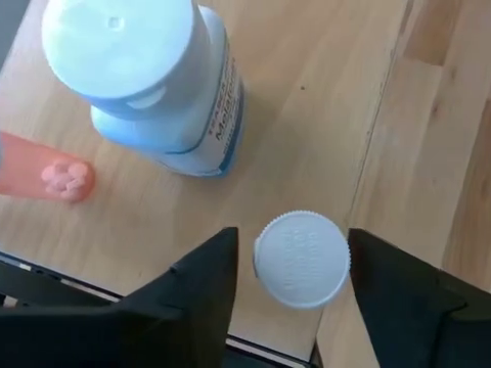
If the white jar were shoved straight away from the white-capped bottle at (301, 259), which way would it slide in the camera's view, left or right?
left
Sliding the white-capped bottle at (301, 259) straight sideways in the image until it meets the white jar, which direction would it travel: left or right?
left
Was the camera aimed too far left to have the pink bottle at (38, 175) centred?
no
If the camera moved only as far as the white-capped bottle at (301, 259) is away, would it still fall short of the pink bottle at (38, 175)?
yes
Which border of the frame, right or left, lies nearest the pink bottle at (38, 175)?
left
